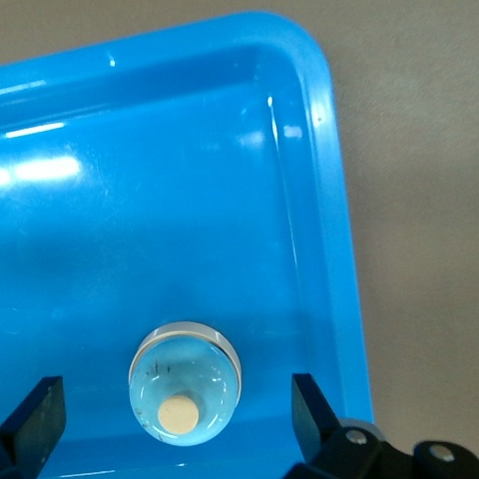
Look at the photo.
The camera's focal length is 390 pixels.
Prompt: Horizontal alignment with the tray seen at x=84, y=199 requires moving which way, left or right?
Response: left

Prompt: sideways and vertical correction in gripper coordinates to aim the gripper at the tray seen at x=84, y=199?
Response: 0.055 m left; 0.077 m up

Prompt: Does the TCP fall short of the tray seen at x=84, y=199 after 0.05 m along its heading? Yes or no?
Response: yes

